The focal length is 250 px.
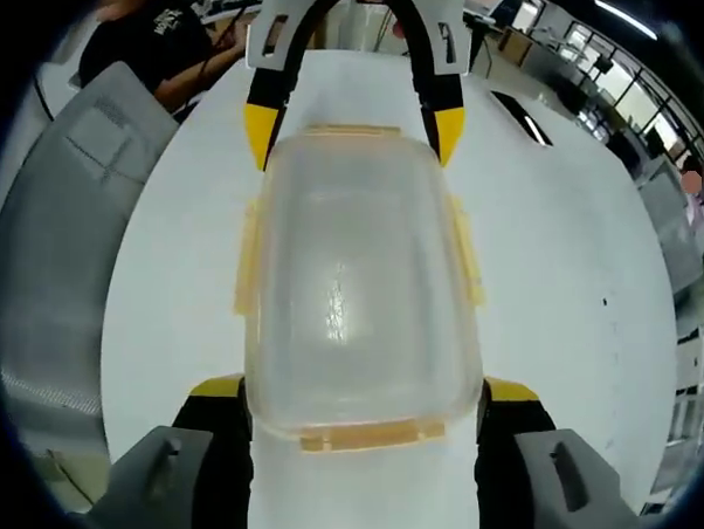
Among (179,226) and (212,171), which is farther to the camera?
(212,171)

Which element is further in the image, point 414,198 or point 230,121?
point 230,121

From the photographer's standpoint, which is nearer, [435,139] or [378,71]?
[435,139]

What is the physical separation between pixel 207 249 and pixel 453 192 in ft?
0.77

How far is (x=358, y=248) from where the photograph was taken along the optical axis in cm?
15.3

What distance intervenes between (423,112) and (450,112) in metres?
0.02

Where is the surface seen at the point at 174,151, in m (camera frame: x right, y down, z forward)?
(-0.229, -0.147, 0.235)

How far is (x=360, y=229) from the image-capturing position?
0.517 feet

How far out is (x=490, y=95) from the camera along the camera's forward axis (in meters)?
0.34

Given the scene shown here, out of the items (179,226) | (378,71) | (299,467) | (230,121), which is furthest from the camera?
(378,71)

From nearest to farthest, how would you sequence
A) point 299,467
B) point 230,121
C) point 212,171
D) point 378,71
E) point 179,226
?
1. point 299,467
2. point 179,226
3. point 212,171
4. point 230,121
5. point 378,71

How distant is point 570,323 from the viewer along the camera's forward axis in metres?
0.18

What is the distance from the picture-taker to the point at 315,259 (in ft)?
0.49

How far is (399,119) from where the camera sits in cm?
26.5

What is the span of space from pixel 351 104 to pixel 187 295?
11.21 inches

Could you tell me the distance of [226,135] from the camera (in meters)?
0.24

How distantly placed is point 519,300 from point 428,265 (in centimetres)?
11.8

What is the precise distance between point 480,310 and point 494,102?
0.40 m

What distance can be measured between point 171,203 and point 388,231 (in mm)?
223

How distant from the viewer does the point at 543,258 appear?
207 mm

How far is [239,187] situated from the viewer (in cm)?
21.2

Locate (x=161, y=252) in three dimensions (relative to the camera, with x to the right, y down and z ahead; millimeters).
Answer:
(-180, -13, 183)

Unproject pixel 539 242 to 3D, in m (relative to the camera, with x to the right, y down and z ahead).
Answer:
(0.204, -0.026, 0.214)
